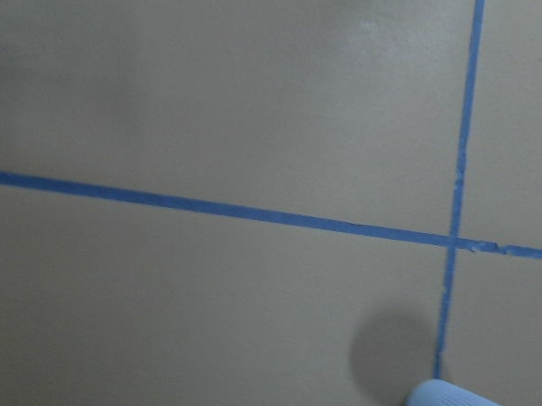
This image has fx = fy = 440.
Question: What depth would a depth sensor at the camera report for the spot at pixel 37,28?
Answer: 32.8 cm

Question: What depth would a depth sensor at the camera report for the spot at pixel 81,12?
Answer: 33.5 cm

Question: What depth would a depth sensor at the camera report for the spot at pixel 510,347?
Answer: 42.2 cm

